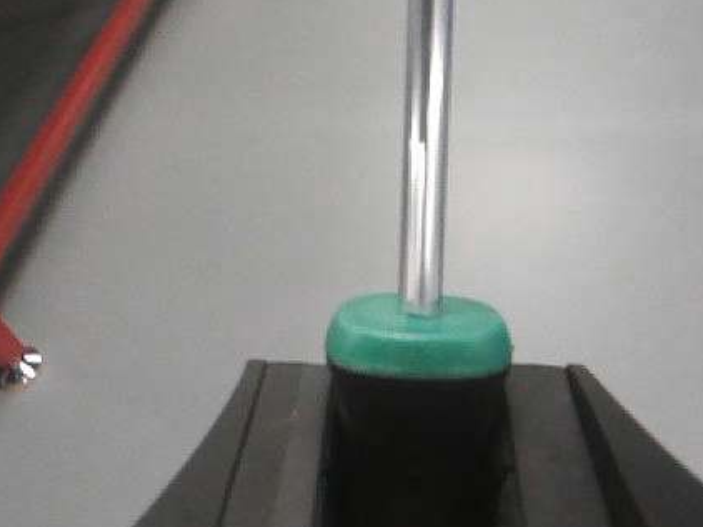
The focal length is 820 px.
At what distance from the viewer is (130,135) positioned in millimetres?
1837

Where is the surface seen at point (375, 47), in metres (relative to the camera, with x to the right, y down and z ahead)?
(0.056, -0.511, 1.931)

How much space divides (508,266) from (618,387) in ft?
0.978

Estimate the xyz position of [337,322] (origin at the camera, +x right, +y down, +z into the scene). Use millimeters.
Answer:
(-2, 8, 107)

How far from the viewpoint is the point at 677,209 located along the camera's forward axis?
1521 millimetres

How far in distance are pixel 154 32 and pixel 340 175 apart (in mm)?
730

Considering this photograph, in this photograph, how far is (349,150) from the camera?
1.724m

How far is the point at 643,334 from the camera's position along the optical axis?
136.6 cm

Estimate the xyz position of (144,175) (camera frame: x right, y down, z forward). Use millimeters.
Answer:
(-427, -183, 1751)

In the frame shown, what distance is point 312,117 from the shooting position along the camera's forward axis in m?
1.804

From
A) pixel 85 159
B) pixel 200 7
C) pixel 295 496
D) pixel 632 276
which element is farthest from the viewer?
pixel 200 7

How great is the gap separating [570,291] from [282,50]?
946 mm

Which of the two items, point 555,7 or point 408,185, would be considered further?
point 555,7

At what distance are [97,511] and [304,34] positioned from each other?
3.873ft

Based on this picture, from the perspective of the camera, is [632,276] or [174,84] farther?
[174,84]

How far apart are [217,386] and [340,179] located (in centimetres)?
49.6

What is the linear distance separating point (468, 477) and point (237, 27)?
2059 millimetres

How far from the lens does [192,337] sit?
1.482 metres

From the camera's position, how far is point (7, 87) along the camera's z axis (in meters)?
1.975

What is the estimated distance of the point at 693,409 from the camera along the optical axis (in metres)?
1.272

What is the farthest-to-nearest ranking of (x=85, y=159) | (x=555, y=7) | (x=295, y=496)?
(x=555, y=7), (x=85, y=159), (x=295, y=496)

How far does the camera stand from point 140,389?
1.431 meters

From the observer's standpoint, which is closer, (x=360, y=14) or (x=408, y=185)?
(x=408, y=185)
